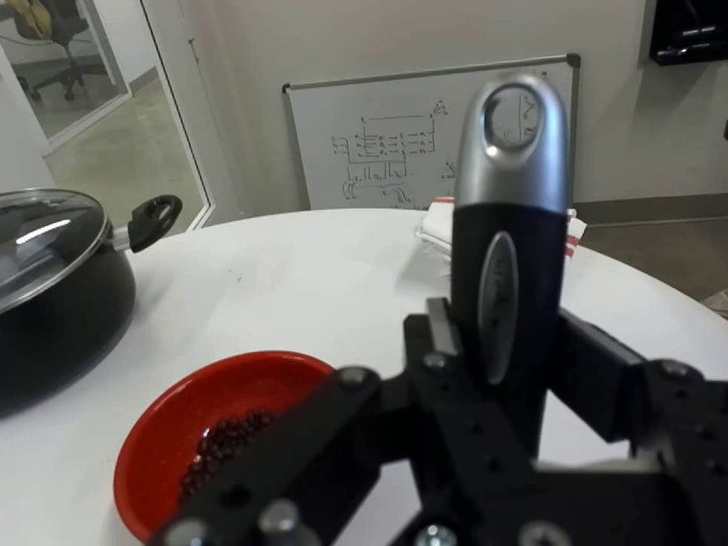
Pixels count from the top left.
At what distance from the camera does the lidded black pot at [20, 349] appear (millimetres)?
479

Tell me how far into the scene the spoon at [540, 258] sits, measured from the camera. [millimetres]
141

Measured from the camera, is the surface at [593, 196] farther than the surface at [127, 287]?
yes

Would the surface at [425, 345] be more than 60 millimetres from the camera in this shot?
yes

